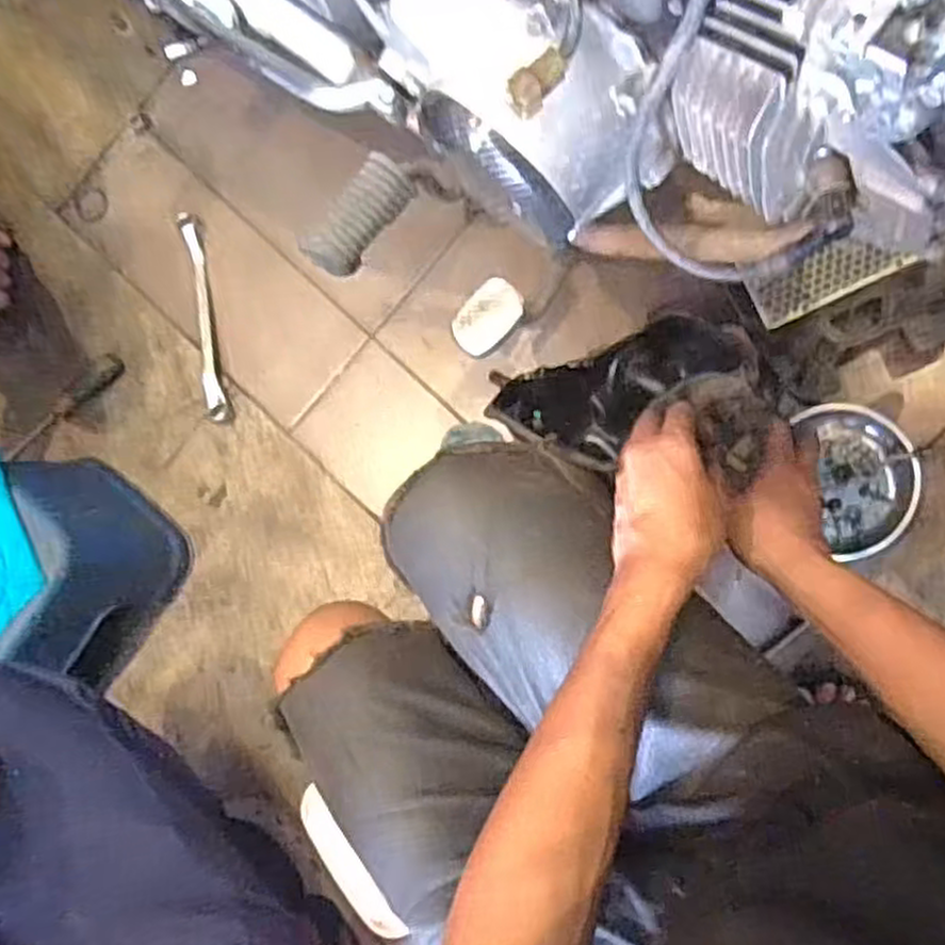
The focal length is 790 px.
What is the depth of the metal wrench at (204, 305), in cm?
92.5
